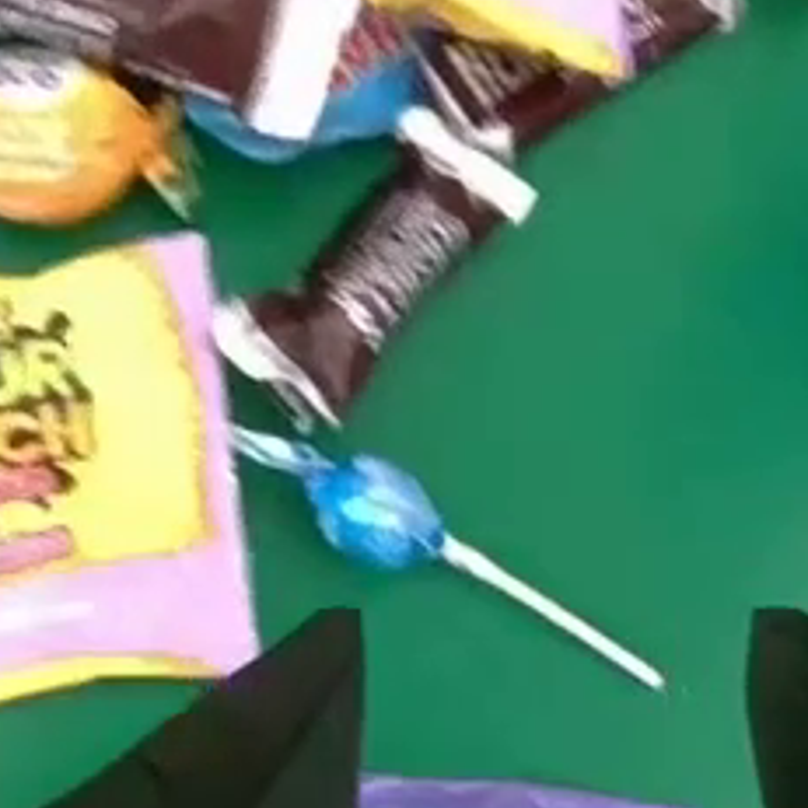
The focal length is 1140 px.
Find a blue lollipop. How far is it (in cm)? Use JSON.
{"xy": [383, 526], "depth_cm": 20.2}
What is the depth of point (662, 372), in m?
0.24
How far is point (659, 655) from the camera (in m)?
0.23
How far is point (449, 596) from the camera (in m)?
0.22
